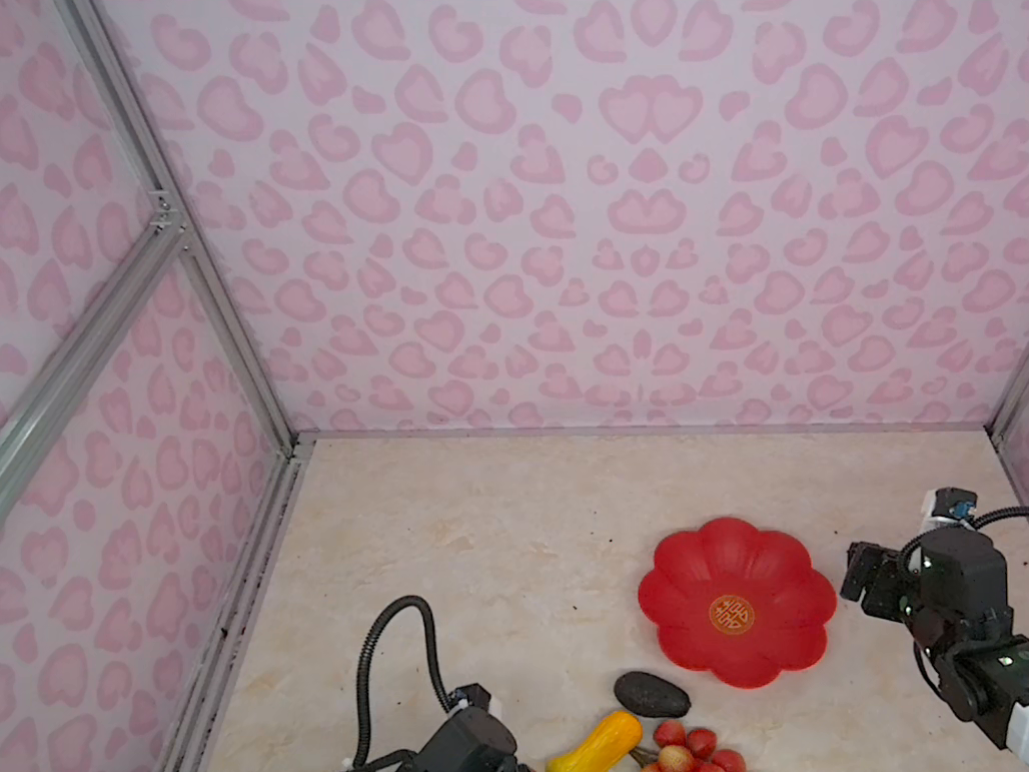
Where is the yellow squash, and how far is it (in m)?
(573, 770), 0.841 m
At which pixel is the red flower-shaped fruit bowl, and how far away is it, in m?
(742, 605), 1.023 m
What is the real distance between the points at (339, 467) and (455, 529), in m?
0.239
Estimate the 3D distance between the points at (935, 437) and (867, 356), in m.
0.193
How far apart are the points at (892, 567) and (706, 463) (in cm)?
48.6
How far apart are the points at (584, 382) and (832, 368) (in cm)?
39.4
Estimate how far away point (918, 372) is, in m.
1.191
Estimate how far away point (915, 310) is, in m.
1.104
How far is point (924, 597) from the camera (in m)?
0.659
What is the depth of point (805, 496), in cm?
115.1
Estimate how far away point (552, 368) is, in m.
1.178
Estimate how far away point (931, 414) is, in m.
1.258
